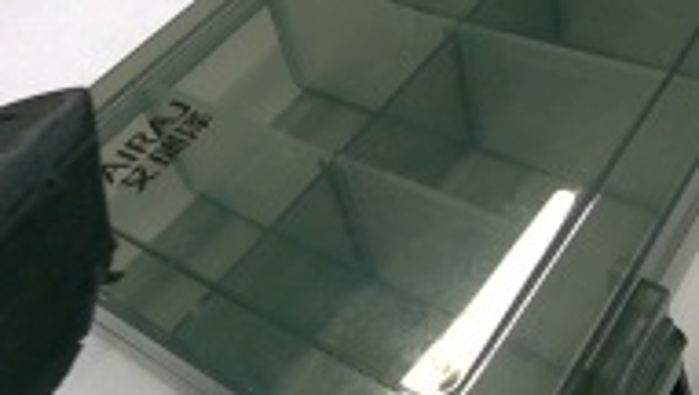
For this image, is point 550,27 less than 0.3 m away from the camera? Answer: Yes
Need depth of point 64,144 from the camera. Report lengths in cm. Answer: Its depth is about 8.8 cm.
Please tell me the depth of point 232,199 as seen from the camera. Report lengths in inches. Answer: Approximately 6.3 in.
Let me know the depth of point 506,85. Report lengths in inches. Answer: 7.3 in or so.
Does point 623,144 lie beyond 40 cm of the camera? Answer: No
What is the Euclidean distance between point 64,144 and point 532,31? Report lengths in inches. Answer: Somewhere around 6.0 in.
